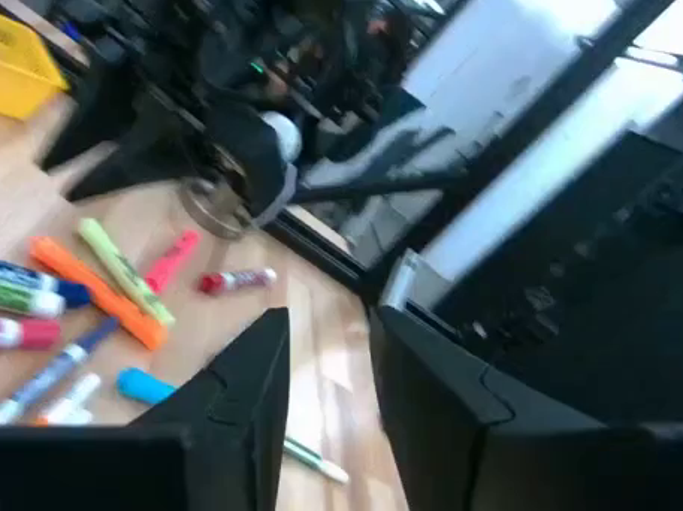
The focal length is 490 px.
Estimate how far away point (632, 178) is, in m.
2.473
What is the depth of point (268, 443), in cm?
7.2
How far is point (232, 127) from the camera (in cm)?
24.7
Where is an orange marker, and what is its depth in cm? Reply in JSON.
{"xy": [50, 254], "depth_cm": 36.4}
